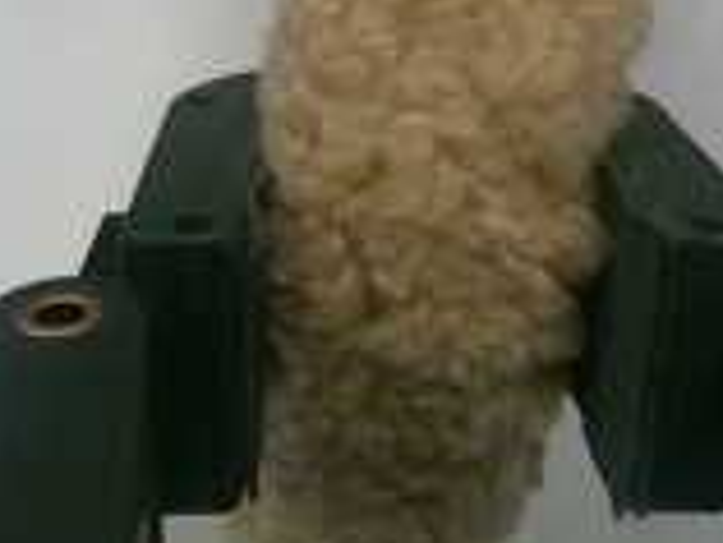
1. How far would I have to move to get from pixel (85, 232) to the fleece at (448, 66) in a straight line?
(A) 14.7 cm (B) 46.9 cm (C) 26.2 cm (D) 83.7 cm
A
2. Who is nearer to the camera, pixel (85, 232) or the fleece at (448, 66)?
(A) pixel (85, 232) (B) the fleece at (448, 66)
B
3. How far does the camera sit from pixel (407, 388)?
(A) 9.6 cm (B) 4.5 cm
A
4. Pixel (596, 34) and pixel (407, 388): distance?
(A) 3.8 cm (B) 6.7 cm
A
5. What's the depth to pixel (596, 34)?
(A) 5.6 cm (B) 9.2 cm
B
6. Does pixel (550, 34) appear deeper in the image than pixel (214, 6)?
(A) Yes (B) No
B
